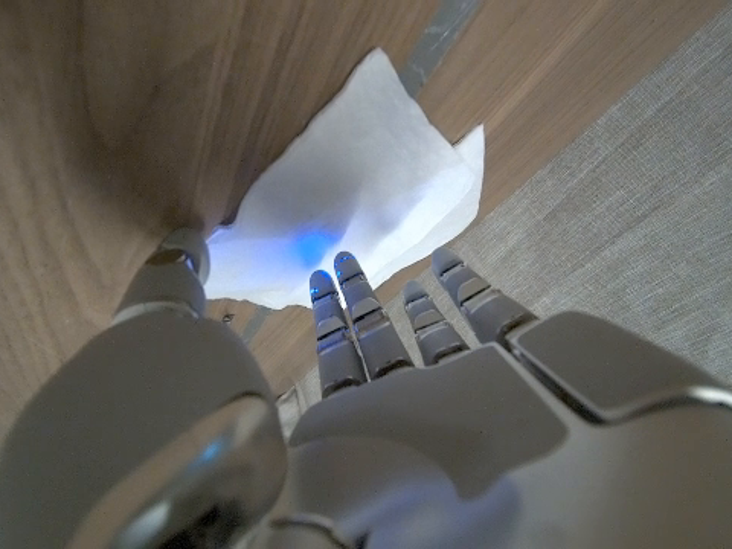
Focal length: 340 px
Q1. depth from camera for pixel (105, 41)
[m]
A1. 0.072 m

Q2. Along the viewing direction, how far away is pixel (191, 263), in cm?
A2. 10.9 cm

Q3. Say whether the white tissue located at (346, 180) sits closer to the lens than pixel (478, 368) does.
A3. no

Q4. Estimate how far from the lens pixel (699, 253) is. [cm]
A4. 28.4 cm

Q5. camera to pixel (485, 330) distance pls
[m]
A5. 0.106 m

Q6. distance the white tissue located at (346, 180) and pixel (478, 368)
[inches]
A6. 4.4 in

